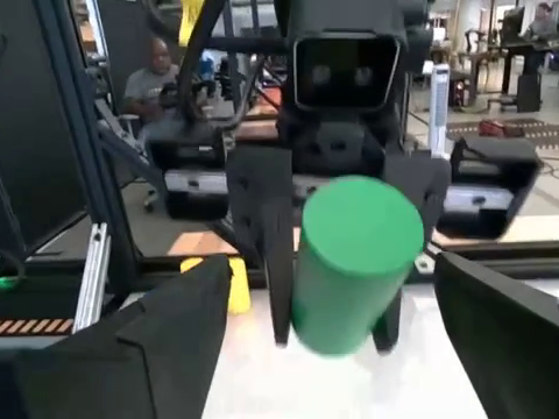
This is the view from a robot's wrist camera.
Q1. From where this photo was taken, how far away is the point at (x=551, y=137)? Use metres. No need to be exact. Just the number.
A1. 3.59

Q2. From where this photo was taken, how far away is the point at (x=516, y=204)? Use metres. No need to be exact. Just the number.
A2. 0.18

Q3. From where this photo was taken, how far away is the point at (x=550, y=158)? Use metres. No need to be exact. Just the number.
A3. 3.43

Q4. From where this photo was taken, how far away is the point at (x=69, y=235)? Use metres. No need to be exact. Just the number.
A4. 2.72

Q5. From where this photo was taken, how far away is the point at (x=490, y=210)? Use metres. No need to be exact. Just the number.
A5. 0.19

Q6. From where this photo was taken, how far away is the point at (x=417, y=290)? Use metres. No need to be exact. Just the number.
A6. 0.48

